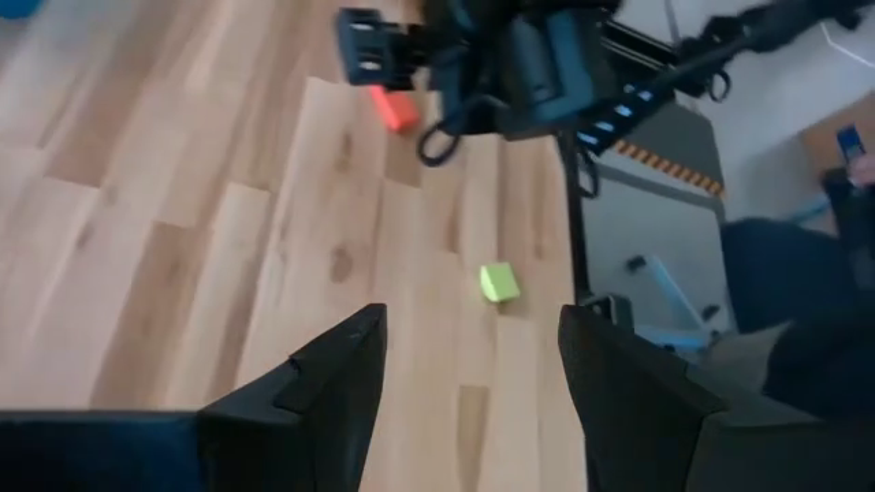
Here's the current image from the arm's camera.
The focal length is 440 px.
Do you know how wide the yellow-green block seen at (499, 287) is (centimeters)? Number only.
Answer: 3.4
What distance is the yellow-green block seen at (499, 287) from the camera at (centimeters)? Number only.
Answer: 42.7
